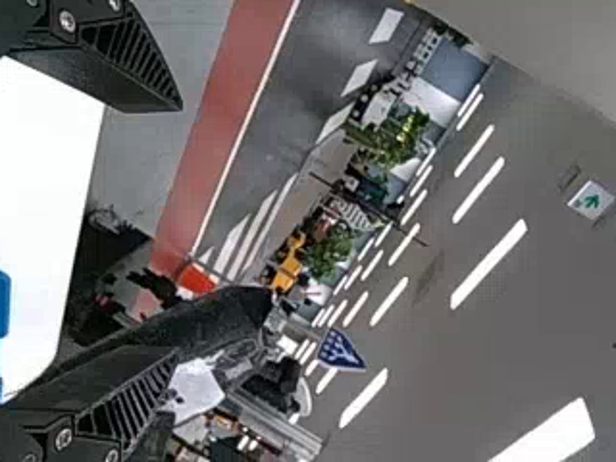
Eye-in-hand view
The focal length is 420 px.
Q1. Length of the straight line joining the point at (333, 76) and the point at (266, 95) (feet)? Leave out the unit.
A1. 7.3

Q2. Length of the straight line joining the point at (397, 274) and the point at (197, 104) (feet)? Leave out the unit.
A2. 20.5

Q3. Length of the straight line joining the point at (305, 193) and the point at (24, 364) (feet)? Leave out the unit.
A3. 27.3

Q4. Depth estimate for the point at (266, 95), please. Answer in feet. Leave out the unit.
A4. 11.7

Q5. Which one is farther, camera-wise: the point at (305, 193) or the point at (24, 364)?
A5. point at (305, 193)

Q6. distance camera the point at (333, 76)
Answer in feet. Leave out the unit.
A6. 18.0

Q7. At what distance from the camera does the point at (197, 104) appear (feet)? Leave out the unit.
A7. 8.1

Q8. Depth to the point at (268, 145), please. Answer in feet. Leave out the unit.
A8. 14.8

